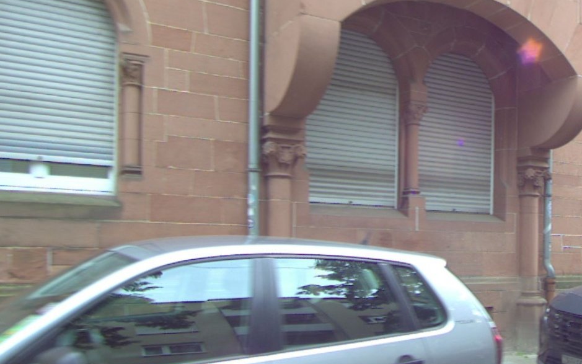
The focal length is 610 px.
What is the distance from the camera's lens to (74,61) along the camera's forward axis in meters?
6.10

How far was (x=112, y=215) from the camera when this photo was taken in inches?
229

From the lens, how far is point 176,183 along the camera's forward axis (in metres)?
6.13

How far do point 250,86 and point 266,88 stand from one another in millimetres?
254

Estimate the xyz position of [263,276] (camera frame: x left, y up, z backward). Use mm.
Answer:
(121, -418, -2816)

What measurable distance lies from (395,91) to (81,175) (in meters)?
3.75

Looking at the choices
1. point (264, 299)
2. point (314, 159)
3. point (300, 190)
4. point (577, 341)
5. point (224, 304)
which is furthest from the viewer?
point (314, 159)

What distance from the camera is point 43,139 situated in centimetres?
592

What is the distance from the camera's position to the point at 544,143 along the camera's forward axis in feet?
26.0

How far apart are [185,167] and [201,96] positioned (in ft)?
2.31

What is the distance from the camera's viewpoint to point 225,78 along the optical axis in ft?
21.1

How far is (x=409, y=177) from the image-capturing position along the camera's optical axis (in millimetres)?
7292

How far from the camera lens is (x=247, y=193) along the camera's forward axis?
6.26m

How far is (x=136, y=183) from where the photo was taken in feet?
19.6

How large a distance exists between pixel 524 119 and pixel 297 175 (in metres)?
3.28

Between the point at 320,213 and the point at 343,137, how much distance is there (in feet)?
3.31

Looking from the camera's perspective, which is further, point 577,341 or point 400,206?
point 400,206

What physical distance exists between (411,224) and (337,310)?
3.52m

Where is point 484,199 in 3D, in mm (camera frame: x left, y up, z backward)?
(-2616, -227, -8040)

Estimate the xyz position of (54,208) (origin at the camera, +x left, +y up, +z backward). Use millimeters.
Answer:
(2059, -235, -5654)

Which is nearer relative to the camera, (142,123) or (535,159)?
(142,123)

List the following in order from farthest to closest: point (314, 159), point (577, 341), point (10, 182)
point (314, 159), point (10, 182), point (577, 341)

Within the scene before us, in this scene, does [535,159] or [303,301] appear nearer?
[303,301]
